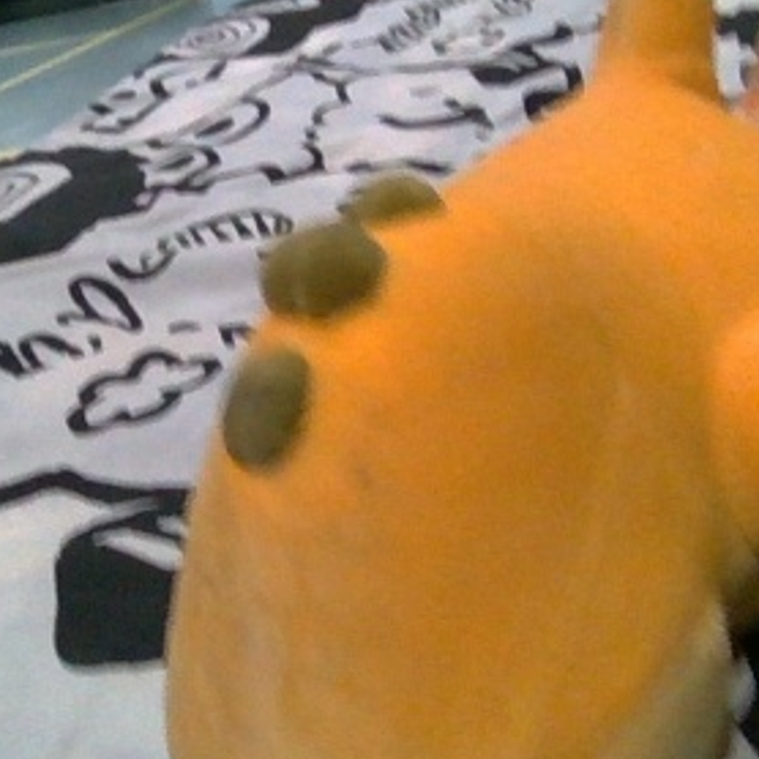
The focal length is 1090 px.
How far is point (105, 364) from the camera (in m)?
0.475
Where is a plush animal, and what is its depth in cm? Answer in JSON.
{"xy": [522, 522], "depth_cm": 17.0}
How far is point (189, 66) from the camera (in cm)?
110.8
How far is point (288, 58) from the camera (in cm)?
104.0
